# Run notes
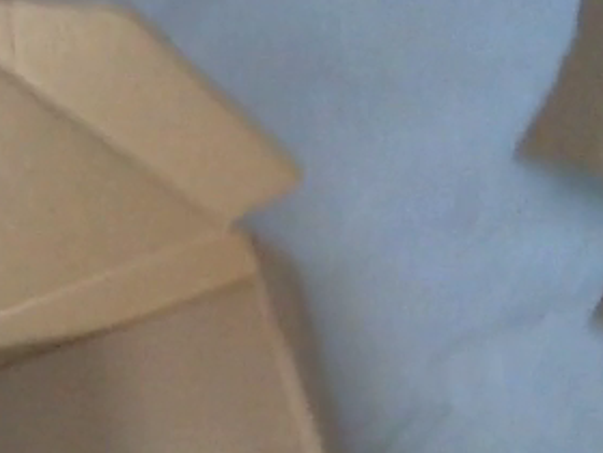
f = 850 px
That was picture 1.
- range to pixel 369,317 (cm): 30
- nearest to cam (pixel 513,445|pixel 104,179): pixel 104,179
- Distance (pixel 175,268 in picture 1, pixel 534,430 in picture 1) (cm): 13
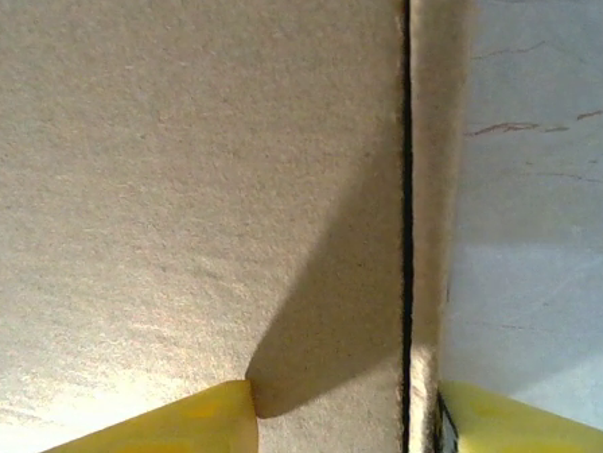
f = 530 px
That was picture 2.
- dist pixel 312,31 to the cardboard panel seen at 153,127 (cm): 4
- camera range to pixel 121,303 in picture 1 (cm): 31
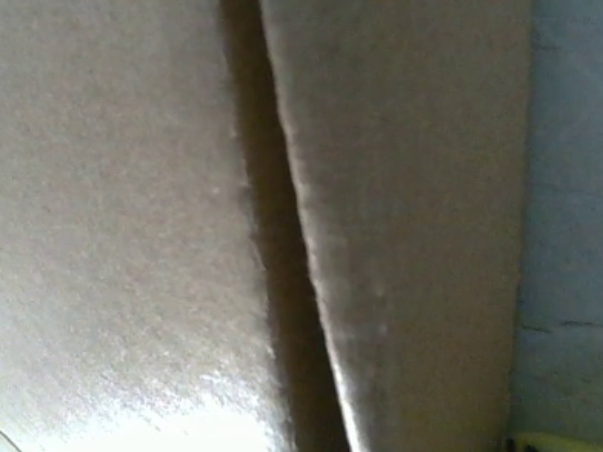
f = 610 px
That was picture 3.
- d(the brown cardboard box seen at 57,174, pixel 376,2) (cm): 6
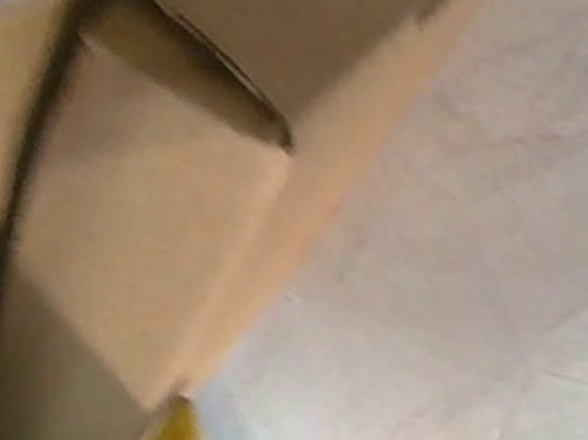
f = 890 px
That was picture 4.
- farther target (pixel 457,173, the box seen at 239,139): pixel 457,173
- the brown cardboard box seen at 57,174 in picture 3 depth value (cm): 9
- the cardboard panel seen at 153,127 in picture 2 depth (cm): 12
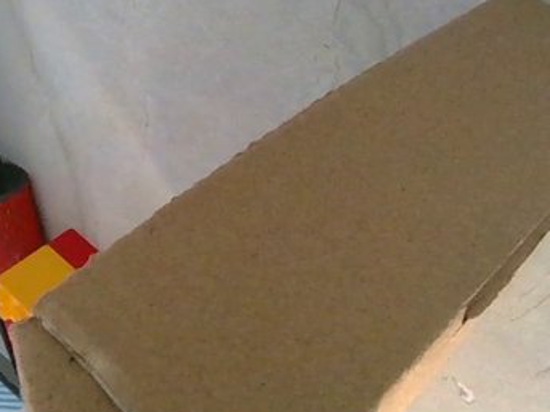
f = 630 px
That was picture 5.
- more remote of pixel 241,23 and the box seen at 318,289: pixel 241,23
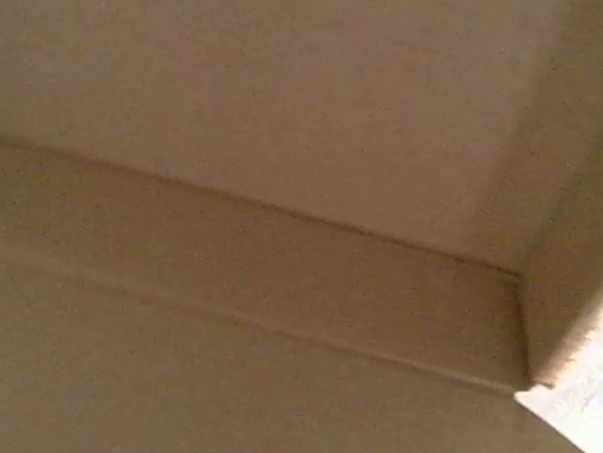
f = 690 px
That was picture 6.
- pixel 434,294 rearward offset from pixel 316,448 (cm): 3
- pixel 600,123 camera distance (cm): 17
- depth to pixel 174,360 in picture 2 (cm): 15
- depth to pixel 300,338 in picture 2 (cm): 13
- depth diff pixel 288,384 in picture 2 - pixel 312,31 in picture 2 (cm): 5
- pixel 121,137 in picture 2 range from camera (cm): 12
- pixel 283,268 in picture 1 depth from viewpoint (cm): 30
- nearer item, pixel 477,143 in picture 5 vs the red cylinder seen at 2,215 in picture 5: pixel 477,143 in picture 5
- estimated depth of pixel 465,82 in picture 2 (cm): 9
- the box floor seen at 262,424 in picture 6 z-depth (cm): 17
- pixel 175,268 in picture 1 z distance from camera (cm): 29
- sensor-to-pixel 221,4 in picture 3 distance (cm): 6
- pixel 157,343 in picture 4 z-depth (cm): 18
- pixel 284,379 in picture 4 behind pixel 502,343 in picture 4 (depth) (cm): 8
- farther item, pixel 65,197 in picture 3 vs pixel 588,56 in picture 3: pixel 65,197 in picture 3
